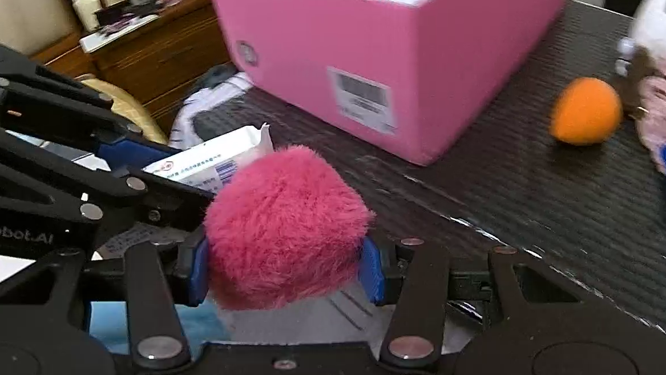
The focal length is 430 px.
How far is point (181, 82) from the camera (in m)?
1.235
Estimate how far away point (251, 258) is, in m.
0.116
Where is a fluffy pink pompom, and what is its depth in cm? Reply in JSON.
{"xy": [285, 228], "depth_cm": 11.8}
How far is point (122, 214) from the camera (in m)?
0.132
